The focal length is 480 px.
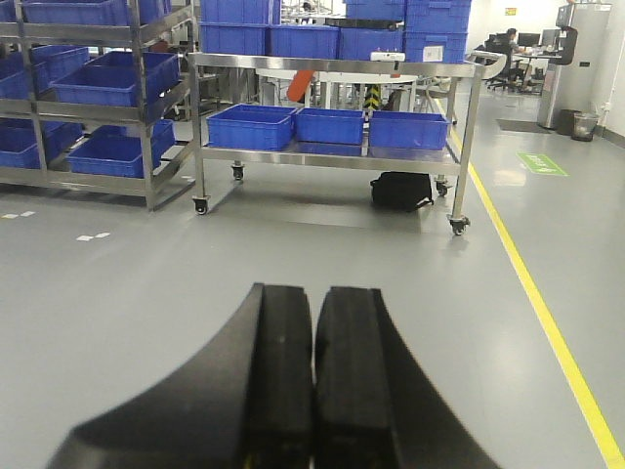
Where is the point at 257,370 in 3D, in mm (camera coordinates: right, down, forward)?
(-8, 27, 85)

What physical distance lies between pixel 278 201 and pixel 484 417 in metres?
1.915

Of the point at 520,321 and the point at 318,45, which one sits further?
the point at 318,45

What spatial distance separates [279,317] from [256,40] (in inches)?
94.51

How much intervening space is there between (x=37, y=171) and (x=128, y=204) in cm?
50.5

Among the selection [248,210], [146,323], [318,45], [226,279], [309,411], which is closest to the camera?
[309,411]

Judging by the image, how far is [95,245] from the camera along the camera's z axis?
233.5 centimetres

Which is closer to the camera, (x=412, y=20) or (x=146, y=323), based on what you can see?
(x=146, y=323)

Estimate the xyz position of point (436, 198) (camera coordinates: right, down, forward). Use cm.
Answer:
(85.5, -9.2, 307.9)

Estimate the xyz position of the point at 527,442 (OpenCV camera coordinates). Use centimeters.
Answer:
(59.7, 60.4, 128.5)

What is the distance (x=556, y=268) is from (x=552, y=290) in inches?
9.56

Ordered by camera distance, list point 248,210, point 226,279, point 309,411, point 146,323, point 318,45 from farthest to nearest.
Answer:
point 248,210 → point 318,45 → point 226,279 → point 146,323 → point 309,411

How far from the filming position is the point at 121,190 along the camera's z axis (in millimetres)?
2624

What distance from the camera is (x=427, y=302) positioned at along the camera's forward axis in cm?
193.1

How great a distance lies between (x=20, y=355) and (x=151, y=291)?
0.509 m

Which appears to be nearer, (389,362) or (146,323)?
(389,362)

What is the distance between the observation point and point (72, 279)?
2.021 m

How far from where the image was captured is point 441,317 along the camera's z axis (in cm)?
183.2

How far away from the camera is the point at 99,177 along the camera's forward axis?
2.660 meters

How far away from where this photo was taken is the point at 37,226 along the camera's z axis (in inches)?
99.73

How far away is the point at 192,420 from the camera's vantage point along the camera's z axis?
0.065 m

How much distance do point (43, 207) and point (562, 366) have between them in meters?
2.664

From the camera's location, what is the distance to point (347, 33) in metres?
2.371
